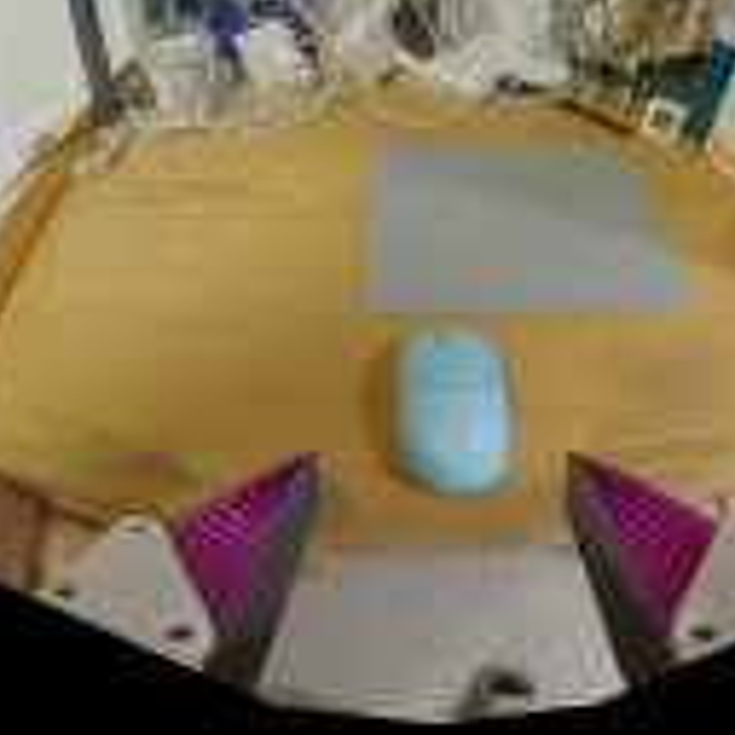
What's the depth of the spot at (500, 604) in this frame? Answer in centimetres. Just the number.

94.7

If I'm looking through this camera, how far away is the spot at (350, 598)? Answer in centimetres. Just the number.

98.0

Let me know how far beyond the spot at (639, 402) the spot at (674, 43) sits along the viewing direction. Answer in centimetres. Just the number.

17.6

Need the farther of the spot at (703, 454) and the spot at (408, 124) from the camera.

spot at (408, 124)

